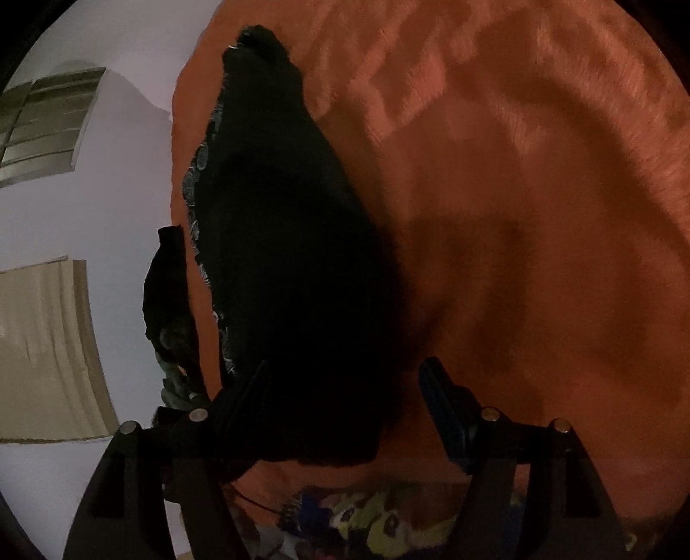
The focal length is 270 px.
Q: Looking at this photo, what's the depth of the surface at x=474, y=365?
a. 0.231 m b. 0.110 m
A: b. 0.110 m
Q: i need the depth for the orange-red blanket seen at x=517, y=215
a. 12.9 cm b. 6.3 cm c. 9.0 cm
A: c. 9.0 cm
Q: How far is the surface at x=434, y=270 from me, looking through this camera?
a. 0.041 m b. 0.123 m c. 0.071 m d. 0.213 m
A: b. 0.123 m
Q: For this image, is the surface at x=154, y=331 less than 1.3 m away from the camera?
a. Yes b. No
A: a. Yes
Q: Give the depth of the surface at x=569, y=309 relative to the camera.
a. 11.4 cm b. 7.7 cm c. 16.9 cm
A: b. 7.7 cm
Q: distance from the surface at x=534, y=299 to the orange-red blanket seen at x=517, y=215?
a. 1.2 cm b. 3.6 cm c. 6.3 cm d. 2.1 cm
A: b. 3.6 cm
